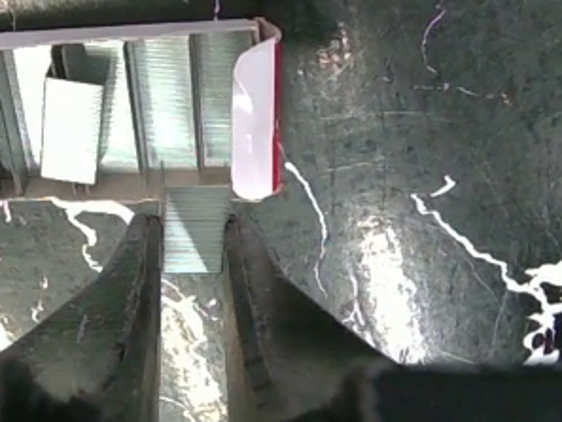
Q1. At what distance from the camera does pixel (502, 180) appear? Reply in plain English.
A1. It's 179 millimetres away.

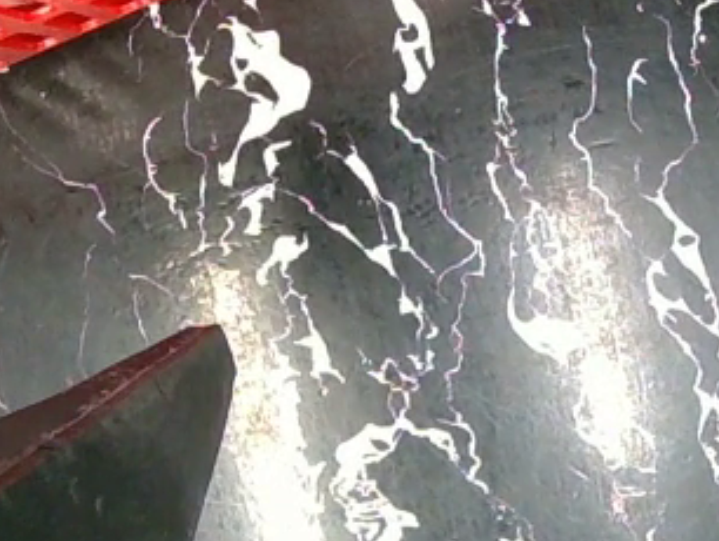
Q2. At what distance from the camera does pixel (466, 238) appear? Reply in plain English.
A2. It's 338 millimetres away.

